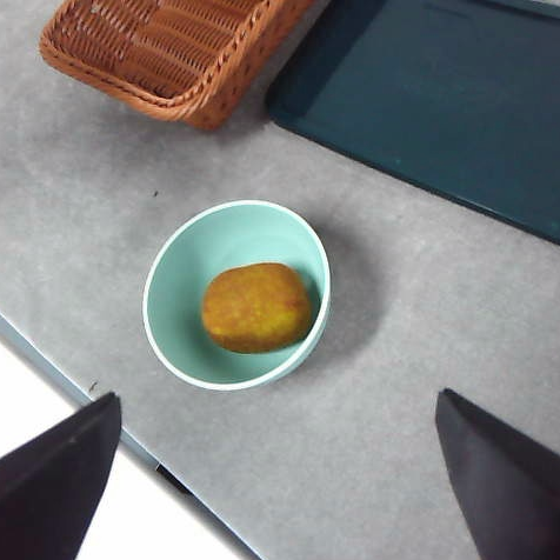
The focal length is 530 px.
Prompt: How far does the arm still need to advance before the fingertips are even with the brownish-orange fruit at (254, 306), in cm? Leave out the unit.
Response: 19.2

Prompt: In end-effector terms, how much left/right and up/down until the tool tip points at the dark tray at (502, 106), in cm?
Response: right 15.4 / up 5.1

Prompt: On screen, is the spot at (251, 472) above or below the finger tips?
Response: below

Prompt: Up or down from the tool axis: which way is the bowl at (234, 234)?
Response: down

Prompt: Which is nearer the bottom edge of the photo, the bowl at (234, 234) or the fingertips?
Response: the fingertips

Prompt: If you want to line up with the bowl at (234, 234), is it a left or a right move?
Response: left

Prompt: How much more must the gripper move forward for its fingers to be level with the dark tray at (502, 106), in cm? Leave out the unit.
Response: 28.0

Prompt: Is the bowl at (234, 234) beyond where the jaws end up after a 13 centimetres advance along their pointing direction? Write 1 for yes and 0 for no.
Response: 1

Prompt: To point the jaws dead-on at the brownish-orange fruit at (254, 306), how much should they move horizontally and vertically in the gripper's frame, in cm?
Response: left 1.5 / down 6.0

